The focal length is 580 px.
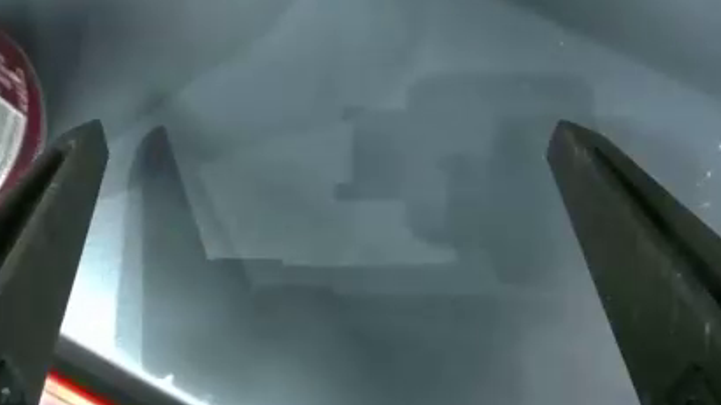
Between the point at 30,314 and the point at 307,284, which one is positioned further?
the point at 307,284

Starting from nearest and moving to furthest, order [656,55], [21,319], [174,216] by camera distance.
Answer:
[21,319] < [174,216] < [656,55]

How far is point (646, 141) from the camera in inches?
6.63

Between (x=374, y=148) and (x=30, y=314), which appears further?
(x=374, y=148)

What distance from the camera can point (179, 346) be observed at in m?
0.137

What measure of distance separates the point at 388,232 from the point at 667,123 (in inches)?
3.33

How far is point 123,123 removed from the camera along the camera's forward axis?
0.476 feet

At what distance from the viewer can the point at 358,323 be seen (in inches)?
5.70

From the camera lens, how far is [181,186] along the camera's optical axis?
0.144 metres

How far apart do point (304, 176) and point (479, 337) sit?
0.059 m

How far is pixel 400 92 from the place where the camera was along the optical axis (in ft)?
0.524

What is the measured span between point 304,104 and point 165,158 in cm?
4.0

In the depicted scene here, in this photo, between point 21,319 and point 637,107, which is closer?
point 21,319

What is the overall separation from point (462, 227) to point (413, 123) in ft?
0.099

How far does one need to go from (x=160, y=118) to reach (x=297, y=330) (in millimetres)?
65

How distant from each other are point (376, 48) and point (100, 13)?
0.078 metres

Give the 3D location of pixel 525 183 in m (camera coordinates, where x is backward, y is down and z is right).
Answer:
(-0.160, -0.005, 0.043)

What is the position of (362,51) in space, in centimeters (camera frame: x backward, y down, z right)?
(-16.0, -4.2, 0.1)

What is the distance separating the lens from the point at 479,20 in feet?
0.552

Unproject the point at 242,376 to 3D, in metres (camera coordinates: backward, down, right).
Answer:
(-0.138, 0.041, -0.028)

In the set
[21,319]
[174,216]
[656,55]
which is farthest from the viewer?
[656,55]

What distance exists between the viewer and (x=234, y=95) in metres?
0.152

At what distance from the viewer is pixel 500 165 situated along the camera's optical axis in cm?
16.0
